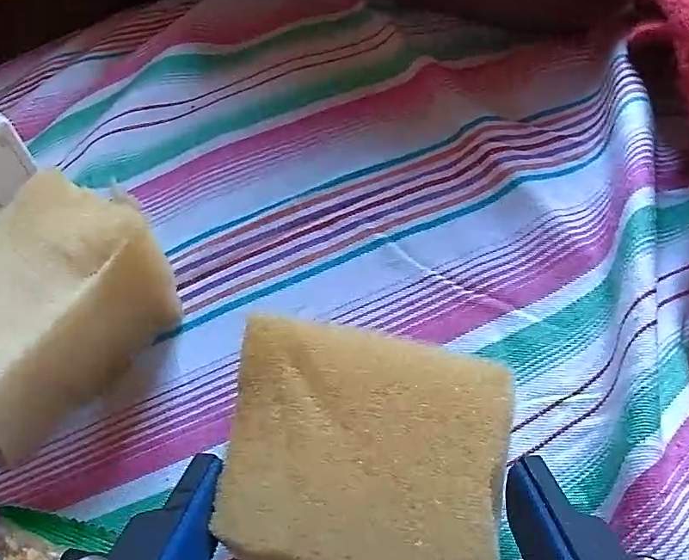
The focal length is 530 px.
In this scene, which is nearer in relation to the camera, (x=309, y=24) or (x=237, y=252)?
(x=237, y=252)

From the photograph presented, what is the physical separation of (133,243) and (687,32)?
0.19m

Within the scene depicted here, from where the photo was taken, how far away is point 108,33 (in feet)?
0.84

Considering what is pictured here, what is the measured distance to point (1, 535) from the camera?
0.11 m

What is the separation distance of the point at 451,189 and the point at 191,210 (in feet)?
0.30

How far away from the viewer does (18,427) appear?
126mm

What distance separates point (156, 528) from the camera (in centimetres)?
8.5

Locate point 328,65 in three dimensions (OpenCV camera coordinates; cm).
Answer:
(-0.8, -9.5, 22.0)

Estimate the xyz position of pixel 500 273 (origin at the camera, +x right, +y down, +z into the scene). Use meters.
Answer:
(0.048, -0.002, 0.160)

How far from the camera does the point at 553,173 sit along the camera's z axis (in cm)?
17.8

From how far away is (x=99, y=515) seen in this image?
128mm

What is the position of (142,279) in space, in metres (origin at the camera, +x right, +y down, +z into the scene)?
(-0.054, -0.001, 0.135)

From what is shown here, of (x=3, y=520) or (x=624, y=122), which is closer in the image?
(x=3, y=520)

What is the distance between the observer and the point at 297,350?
117mm

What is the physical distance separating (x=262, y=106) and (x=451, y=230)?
0.10m

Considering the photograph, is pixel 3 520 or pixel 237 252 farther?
pixel 237 252

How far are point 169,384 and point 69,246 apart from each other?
0.05m

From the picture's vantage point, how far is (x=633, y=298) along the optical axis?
0.13m

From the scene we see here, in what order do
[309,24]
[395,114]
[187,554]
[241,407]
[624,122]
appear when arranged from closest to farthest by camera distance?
[187,554]
[241,407]
[624,122]
[395,114]
[309,24]

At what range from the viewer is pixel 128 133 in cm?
20.4

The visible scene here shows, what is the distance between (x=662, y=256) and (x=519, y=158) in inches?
2.44

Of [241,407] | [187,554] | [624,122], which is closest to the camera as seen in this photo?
[187,554]

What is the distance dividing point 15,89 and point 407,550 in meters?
0.30
